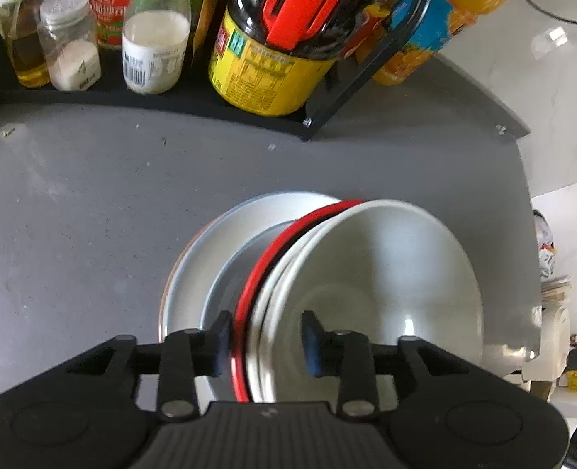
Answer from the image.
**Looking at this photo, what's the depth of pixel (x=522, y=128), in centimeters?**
52.1 centimeters

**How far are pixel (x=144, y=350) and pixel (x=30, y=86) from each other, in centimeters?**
27.3 centimeters

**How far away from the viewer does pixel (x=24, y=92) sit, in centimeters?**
17.7 centimeters

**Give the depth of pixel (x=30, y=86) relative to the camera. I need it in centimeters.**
18.1 centimeters

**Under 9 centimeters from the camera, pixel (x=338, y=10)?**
no

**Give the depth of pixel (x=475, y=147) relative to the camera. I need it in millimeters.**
450 millimeters

